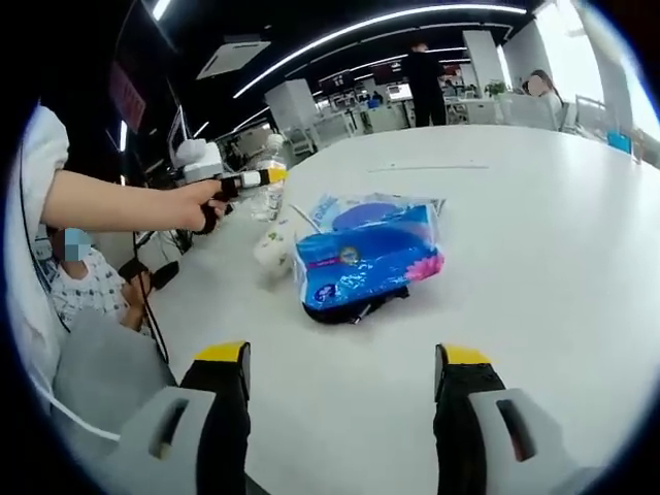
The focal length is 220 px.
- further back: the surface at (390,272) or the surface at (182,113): The surface at (182,113)
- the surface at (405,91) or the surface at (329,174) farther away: The surface at (405,91)
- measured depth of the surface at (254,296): 274 millimetres
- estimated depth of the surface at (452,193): 317 millimetres
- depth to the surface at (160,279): 427 millimetres
